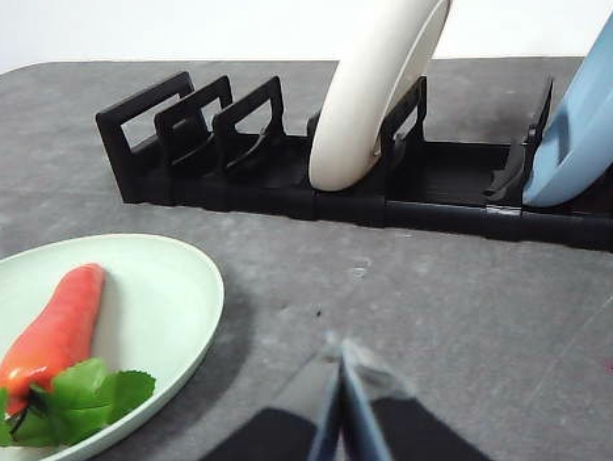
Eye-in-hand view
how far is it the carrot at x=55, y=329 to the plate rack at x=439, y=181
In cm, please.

Somewhere around 28.9 centimeters.

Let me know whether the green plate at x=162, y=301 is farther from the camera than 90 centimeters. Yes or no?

no

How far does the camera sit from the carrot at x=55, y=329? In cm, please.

That's 30.9 centimeters.

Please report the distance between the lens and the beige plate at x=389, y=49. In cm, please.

Looks like 33.3 centimeters.

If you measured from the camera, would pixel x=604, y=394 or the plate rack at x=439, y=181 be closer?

Should be pixel x=604, y=394.

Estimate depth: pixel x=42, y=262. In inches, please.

15.9 inches or so.

